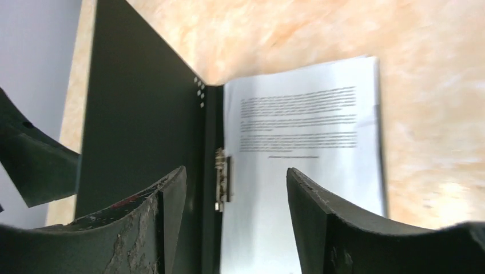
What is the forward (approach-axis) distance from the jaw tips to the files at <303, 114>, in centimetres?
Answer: Roughly 16.6 centimetres ahead of the tips.
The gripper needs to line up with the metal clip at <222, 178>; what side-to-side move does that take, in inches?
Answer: 1.1 inches to the left, roughly.
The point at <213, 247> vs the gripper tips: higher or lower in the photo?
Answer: The point at <213, 247> is lower in the photo.
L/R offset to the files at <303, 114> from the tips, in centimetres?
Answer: Probably 8.8 centimetres to the right.
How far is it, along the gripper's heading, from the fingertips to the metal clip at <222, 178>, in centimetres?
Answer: Something like 12.1 centimetres.
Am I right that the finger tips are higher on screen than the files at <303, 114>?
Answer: No.
